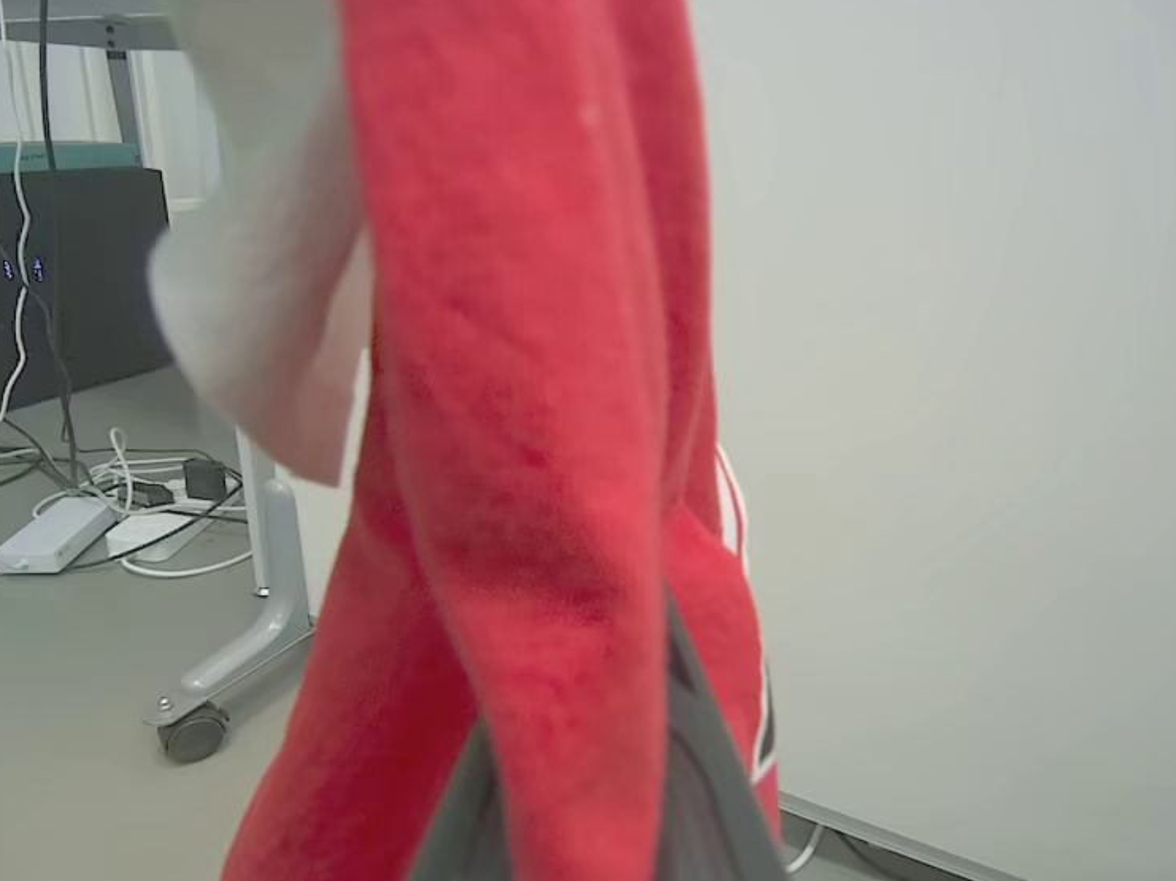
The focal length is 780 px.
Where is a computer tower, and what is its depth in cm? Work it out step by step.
Pixel: (100, 205)
Edges: (25, 173), (43, 400)
Size in pixels = √((43 − 25)² + (400 − 173)²) = 228 px
True size ≈ 45.8 cm
Depth = focal length × true size ÷ size in pixels = 780 × 45.8 ÷ 228 = 156.7 cm
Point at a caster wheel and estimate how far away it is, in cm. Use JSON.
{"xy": [192, 737], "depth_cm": 78.3}
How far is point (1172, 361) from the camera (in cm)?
45.4
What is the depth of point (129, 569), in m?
1.115
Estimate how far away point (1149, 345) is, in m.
0.456
